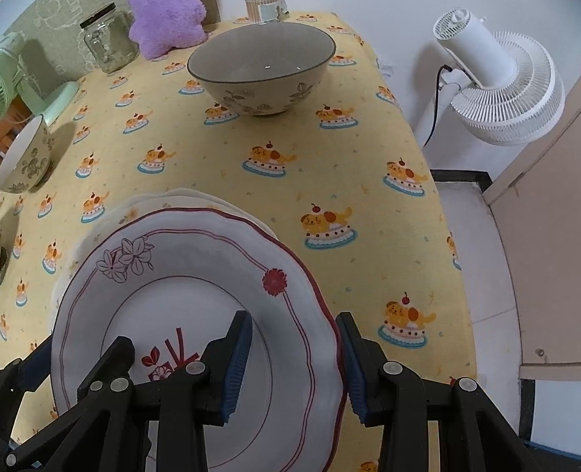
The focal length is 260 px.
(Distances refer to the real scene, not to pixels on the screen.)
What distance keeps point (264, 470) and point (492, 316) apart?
111.8cm

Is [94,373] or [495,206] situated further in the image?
[495,206]

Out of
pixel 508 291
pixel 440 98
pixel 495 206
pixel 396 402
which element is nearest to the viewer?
pixel 396 402

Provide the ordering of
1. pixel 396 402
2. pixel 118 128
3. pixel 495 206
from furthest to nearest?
pixel 495 206, pixel 118 128, pixel 396 402

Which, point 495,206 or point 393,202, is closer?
point 393,202

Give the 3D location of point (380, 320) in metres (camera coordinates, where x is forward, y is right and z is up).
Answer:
(0.157, 0.060, -0.056)

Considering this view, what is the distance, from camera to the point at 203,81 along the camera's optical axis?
158 mm

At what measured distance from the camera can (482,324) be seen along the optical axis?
2.542 ft

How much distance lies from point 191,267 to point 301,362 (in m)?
0.075

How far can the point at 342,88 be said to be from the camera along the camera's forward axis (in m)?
0.244

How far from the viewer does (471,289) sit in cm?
83.4

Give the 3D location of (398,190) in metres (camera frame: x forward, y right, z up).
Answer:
(0.193, 0.087, 0.037)

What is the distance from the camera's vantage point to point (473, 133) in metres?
0.398

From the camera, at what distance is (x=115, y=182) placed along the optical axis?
21.5 cm

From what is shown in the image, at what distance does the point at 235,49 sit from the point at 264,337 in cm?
25.4

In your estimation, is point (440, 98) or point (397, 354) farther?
point (440, 98)

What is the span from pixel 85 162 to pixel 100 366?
0.267 m

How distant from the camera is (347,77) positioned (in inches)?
9.93

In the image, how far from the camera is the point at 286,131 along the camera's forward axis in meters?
0.221

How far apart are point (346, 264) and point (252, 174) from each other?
10.3cm

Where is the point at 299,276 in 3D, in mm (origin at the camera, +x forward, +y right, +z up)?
(107, 4, -17)

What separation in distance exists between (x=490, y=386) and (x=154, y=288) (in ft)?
3.890

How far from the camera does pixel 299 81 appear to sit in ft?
0.533
